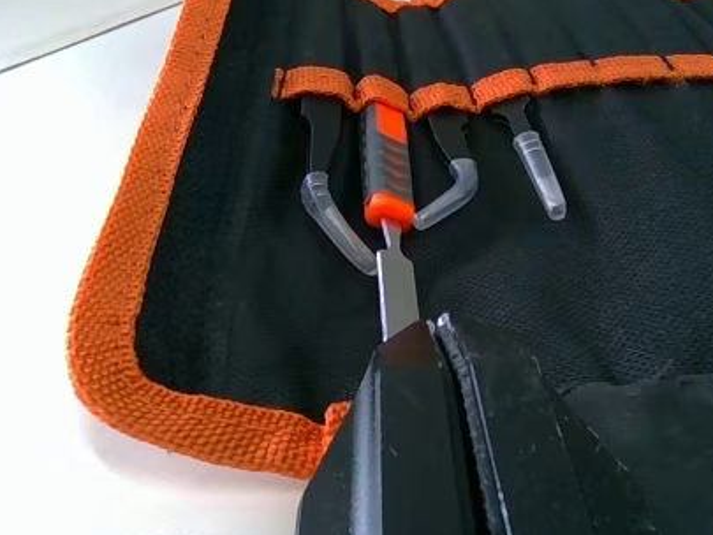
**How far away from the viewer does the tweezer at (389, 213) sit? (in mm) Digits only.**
141

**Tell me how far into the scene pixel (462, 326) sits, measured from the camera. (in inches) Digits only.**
3.5

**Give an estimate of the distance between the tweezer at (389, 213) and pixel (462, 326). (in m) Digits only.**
0.056

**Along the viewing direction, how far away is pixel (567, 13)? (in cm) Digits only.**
19.4

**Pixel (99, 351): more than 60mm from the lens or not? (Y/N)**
Y.

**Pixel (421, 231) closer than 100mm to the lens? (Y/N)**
N.

